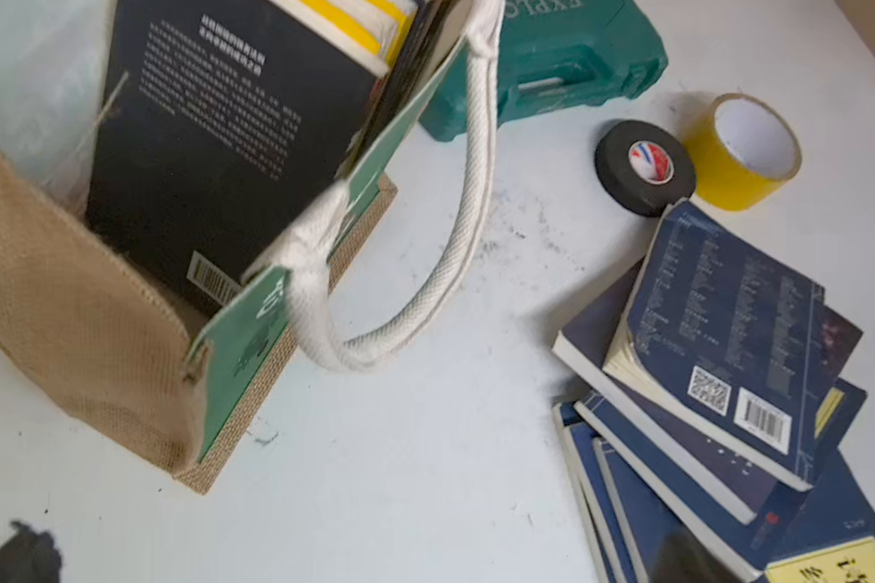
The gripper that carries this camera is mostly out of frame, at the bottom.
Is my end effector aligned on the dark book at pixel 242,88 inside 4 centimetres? No.
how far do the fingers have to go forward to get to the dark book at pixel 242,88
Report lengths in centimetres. Roughly 23.9 centimetres ahead of the tips.
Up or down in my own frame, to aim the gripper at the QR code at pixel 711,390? To aim directly at the QR code at pixel 711,390, the end effector must shift, in its own frame, down.
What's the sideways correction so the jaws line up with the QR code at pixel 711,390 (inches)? Roughly 9.1 inches to the right for the QR code at pixel 711,390.
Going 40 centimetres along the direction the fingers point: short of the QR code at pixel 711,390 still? No.
